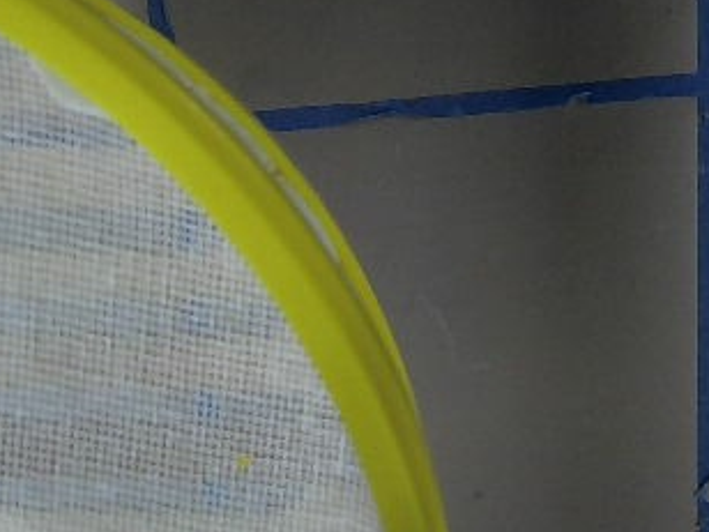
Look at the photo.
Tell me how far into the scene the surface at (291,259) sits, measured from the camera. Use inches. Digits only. 4.6
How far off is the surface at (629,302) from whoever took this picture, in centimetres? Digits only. 49.9
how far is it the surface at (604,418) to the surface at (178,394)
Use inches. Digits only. 15.3
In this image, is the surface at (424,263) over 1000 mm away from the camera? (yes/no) no
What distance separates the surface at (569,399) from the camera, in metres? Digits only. 0.509
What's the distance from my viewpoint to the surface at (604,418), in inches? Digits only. 20.2
